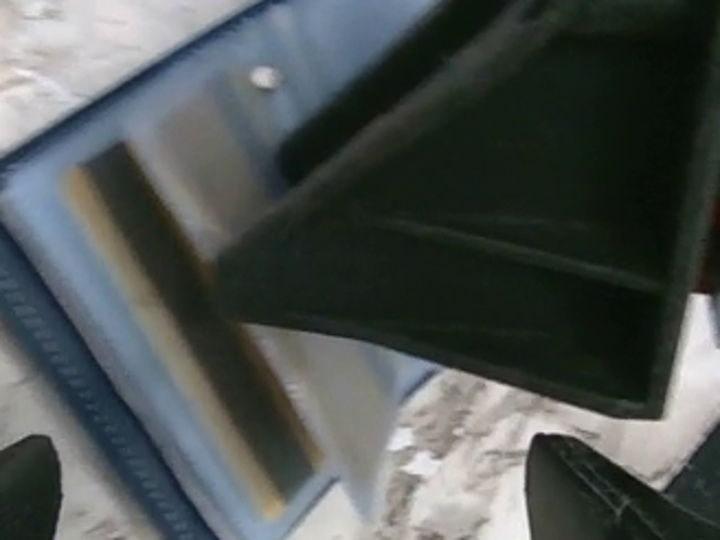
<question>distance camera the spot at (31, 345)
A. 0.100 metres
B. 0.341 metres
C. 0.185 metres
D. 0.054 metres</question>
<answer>C</answer>
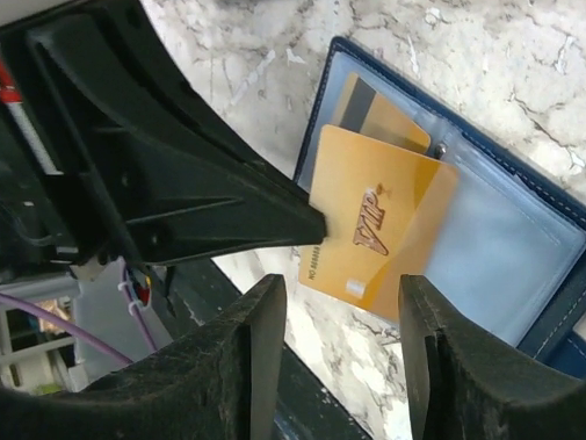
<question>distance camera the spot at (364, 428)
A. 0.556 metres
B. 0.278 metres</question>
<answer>B</answer>
